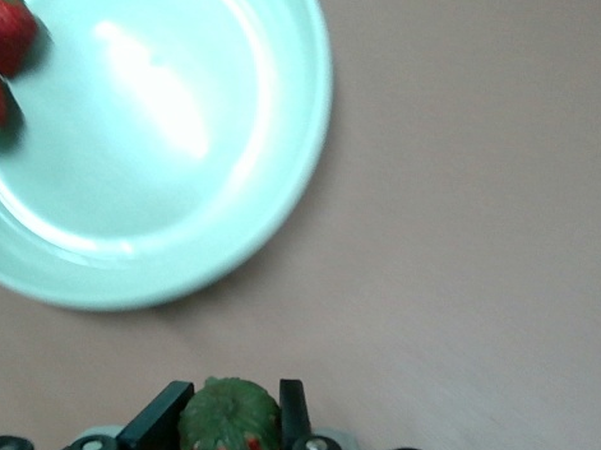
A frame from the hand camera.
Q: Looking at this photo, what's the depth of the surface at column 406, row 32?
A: 0.24 metres
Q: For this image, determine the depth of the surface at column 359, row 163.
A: 0.24 metres
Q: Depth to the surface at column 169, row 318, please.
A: 0.23 metres
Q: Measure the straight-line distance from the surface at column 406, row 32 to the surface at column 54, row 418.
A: 0.25 metres
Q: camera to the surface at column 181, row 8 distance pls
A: 0.24 metres
